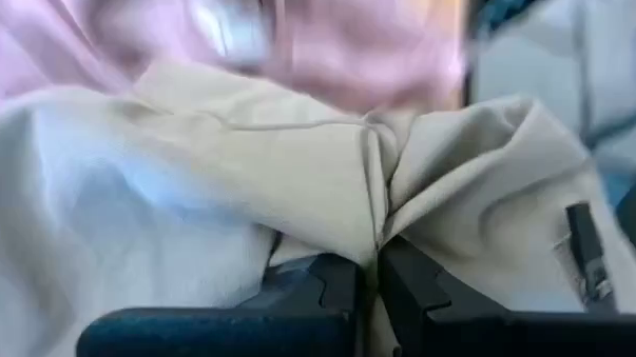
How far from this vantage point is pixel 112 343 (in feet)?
0.118

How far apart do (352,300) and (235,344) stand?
0.030 metres

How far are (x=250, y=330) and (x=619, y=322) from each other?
37mm

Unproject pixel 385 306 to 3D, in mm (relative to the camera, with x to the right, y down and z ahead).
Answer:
(16, 30, 80)

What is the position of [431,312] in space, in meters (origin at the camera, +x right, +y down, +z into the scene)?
(0.019, 0.022, 0.055)

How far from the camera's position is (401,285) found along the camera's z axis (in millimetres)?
67

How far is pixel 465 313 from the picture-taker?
54 mm

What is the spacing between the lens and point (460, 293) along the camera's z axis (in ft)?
0.201

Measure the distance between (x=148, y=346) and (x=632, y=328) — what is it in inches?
1.94

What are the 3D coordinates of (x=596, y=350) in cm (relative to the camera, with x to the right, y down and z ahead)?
(2.9, 1.8, 3.4)

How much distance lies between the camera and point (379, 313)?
8.5 centimetres

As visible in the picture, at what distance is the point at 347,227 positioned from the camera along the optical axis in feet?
0.290

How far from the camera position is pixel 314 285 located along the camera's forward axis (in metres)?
0.066

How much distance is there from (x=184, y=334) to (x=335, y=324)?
0.62 inches

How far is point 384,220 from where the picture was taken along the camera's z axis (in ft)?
0.303

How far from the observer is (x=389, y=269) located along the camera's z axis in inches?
2.92
